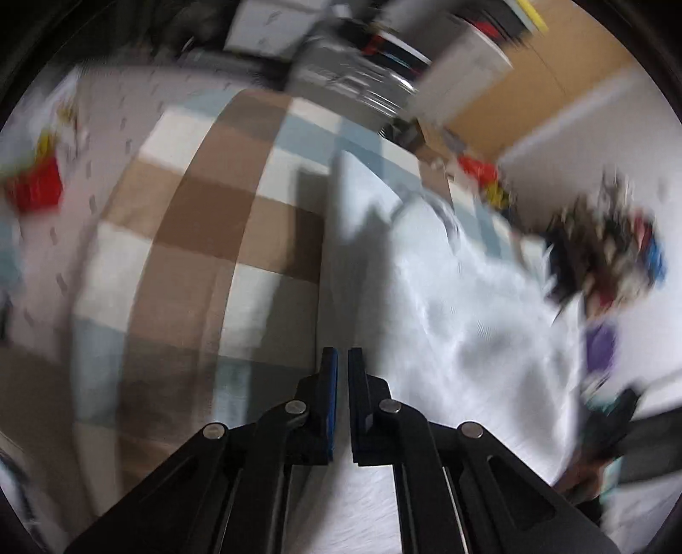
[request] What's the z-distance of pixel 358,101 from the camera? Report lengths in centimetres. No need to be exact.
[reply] I'd estimate 82 centimetres.
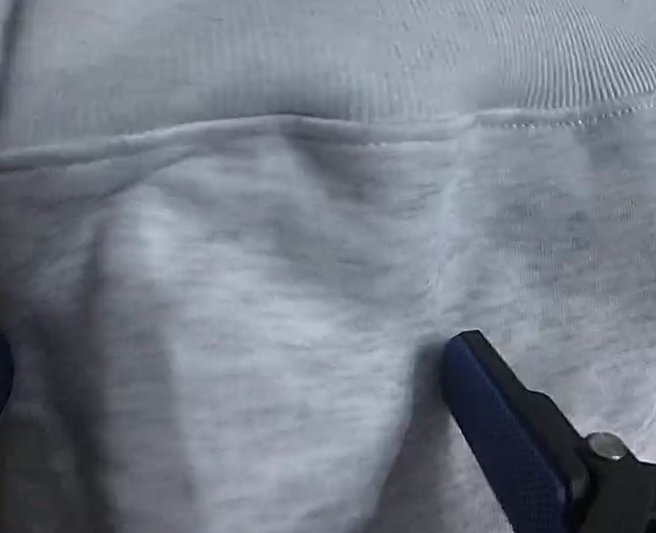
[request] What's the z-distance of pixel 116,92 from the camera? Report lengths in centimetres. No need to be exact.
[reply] I'd estimate 9 centimetres.
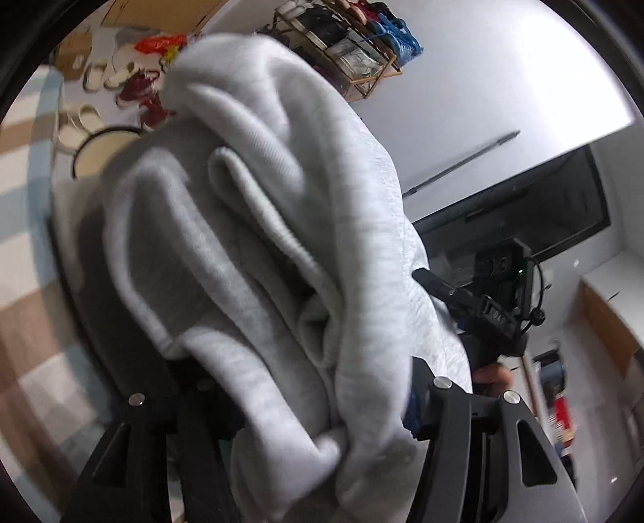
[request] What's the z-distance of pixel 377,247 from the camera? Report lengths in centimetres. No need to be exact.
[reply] I'd estimate 8 centimetres.
